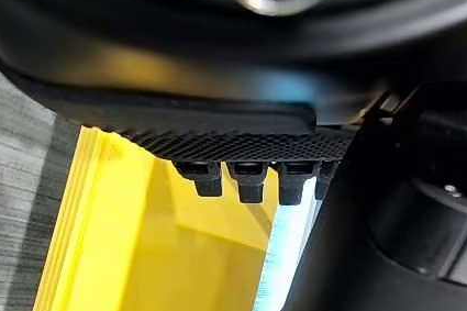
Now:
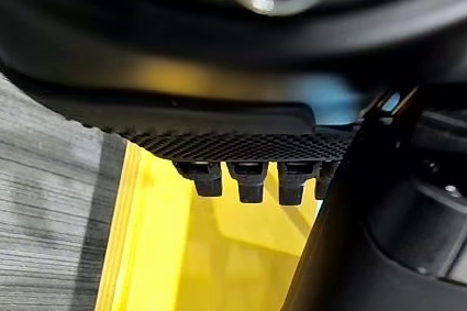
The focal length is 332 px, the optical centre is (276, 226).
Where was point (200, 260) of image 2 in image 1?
[154, 246]
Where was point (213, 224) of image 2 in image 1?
[170, 210]
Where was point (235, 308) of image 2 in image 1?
[187, 294]
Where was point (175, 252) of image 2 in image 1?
[128, 235]
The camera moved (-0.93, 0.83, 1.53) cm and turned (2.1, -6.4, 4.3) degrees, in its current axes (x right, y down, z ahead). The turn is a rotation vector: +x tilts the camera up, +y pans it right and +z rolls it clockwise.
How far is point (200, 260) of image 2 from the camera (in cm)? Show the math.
In image 1: (154, 246)
Lens distortion: small
Without the rotation = (154, 246) rotated by (-2.1, 6.4, -4.3) degrees = (196, 265)
Shift in y = 265 - 260 = 5 px, too small to triangulate
Depth: about 52.3 cm
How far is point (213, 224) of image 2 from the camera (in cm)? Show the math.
In image 1: (170, 210)
Lens distortion: small
Without the rotation = (170, 210) rotated by (-2.1, 6.4, -4.3) degrees = (209, 229)
Shift in y = 229 - 224 = 5 px, too small to triangulate
Depth: about 53.9 cm
